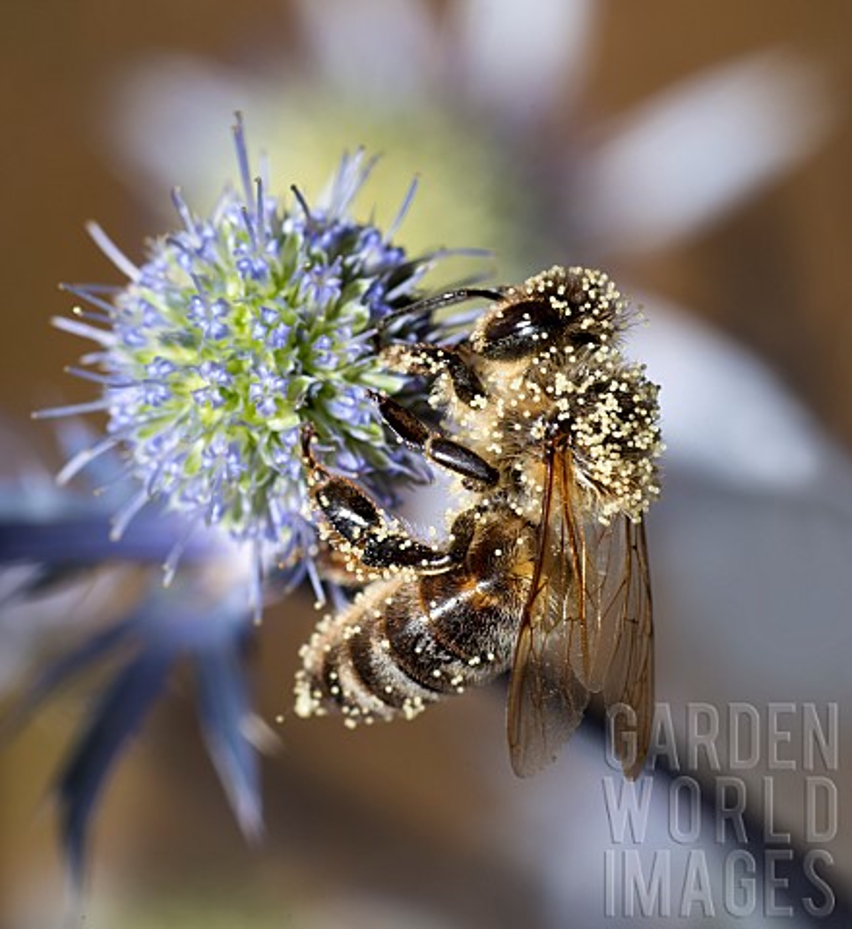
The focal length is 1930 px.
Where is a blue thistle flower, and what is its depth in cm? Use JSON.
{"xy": [250, 360], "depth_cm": 5.3}
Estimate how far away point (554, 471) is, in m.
0.049
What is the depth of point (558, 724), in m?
0.048
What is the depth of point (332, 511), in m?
0.050
